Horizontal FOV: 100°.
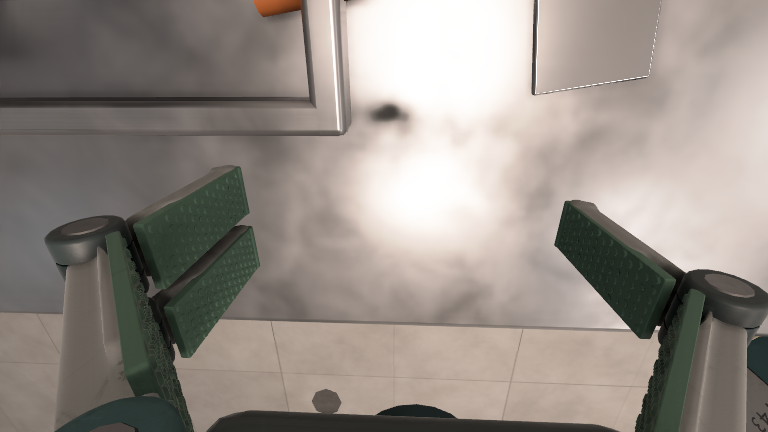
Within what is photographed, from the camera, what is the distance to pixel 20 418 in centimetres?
202.4

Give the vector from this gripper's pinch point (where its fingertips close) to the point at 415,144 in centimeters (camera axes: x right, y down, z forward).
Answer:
(1.6, -6.1, 8.9)

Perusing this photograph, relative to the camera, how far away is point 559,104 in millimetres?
246

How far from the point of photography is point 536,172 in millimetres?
269

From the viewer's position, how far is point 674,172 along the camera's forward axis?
26.3 centimetres

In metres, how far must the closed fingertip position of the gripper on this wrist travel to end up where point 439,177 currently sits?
0.112

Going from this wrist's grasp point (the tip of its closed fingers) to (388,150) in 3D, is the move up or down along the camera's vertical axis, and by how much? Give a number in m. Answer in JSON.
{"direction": "up", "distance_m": 0.056}

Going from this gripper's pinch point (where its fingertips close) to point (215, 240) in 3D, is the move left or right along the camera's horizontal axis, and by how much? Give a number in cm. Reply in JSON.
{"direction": "left", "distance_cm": 8.5}

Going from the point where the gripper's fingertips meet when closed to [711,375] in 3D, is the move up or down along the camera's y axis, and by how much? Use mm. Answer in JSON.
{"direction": "down", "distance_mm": 36}

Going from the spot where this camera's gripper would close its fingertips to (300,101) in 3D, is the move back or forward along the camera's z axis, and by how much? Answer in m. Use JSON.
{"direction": "forward", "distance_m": 0.048}

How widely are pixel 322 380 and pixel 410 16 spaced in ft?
6.091

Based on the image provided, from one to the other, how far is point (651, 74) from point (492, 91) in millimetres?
112

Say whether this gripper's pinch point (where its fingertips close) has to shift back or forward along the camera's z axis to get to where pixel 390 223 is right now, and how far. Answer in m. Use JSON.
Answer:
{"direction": "forward", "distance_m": 0.120}

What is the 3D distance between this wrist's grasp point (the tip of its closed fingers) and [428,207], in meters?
0.115

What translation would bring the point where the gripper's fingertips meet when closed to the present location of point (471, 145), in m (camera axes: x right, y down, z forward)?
(0.061, -0.059, 0.087)

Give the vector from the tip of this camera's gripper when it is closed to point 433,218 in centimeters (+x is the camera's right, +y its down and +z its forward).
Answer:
(3.4, -0.1, 11.5)

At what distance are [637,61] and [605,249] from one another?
174 mm

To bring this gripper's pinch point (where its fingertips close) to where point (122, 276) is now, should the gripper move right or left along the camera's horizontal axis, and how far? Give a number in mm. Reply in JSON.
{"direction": "left", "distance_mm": 73}

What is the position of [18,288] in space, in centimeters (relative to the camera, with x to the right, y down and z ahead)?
(-39.2, 7.8, 35.0)

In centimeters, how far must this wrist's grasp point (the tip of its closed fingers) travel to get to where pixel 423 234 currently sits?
12.6
